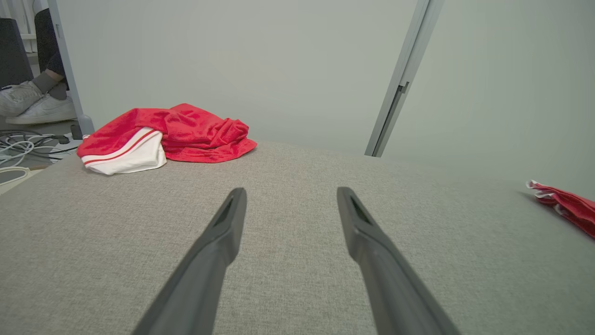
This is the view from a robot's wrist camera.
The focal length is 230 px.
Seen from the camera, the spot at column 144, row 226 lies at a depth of 9.1 inches.
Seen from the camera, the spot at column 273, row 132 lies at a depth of 30.1 inches.
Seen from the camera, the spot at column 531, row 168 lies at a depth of 31.9 inches.
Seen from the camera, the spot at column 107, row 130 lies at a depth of 12.7 inches.
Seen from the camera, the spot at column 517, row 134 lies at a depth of 29.6 inches.
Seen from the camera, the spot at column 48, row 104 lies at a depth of 43.5 inches.
